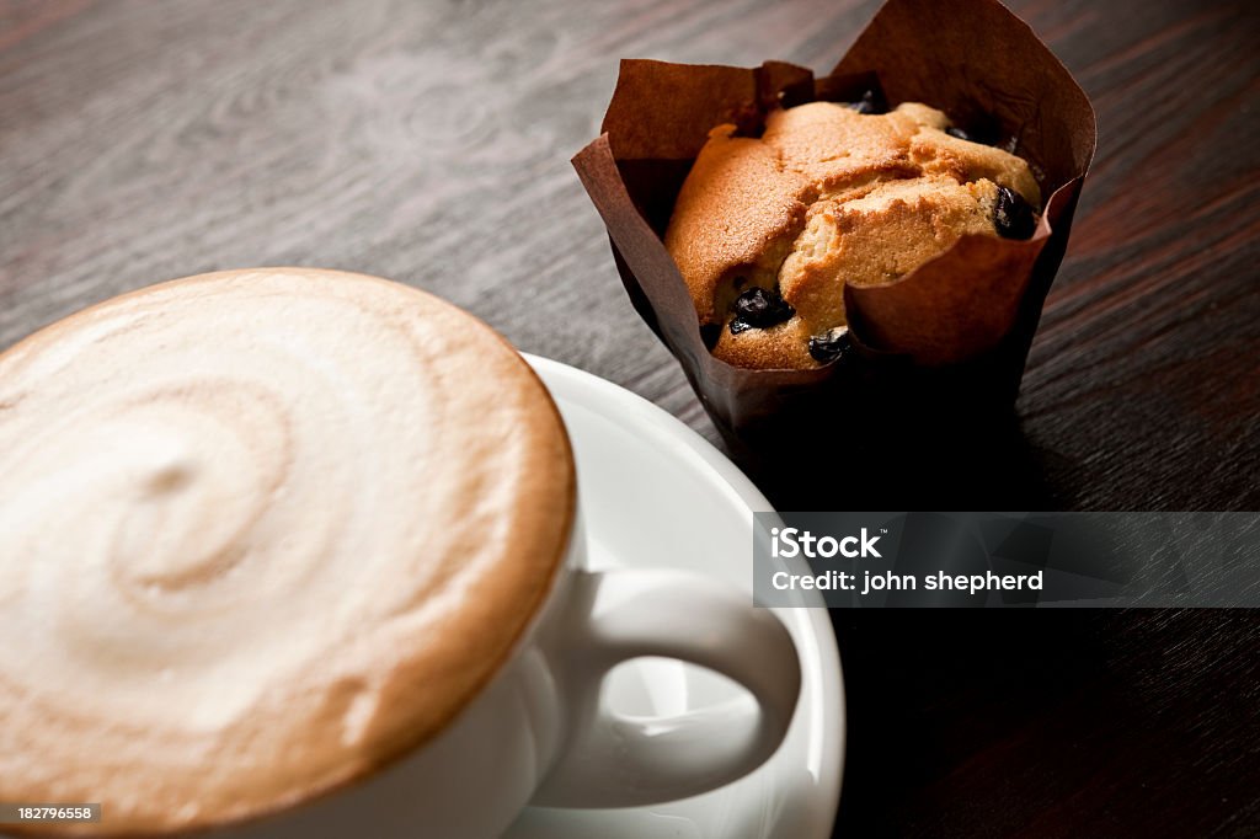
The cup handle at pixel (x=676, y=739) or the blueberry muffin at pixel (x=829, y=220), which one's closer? The cup handle is nearer.
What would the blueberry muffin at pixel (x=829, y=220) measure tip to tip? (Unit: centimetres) close to 7.0 cm
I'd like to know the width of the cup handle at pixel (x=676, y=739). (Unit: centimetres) Just about 4.0 cm.
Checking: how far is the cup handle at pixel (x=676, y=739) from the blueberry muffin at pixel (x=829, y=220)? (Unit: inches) Around 4.6 in.
